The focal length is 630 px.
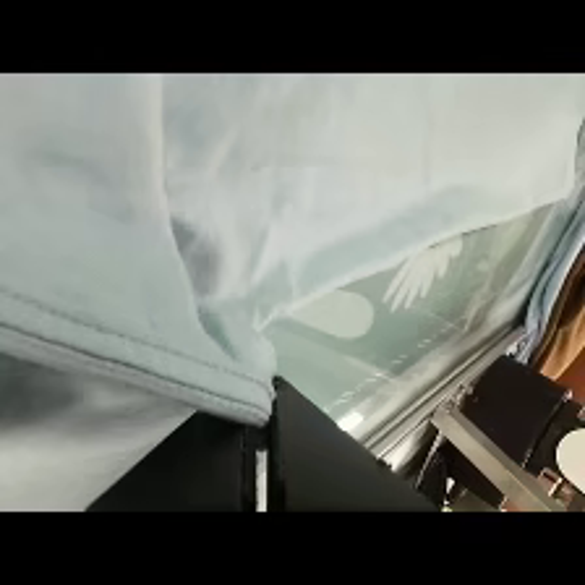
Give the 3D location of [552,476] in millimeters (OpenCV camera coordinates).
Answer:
(251, 157, 564)

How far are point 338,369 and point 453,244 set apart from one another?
0.117m

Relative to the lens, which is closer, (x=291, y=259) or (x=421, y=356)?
(x=291, y=259)

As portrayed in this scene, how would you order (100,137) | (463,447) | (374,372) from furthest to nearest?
1. (463,447)
2. (374,372)
3. (100,137)

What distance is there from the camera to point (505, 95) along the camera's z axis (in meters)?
0.340

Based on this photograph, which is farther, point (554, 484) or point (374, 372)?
point (554, 484)

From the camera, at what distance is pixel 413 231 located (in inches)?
13.07

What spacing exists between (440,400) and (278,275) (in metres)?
0.339

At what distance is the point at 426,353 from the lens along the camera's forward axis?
48.3 centimetres

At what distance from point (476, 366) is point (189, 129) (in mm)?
484

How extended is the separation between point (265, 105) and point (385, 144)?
0.086m

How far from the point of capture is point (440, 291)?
0.429 m

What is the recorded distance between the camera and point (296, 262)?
25.7 cm

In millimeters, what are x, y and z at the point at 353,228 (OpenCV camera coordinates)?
(37, -34, 284)

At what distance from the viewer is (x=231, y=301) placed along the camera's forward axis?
227 millimetres

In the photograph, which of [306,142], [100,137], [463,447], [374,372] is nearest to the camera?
[100,137]

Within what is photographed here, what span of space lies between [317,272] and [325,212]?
28 millimetres

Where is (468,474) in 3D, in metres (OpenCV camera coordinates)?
(0.191, 0.167, 0.609)

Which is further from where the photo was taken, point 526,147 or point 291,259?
point 526,147

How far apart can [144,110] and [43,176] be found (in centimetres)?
3.0

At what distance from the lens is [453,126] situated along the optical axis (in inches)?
12.20

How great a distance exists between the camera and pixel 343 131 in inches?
9.38

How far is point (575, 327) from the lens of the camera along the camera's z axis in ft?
2.256
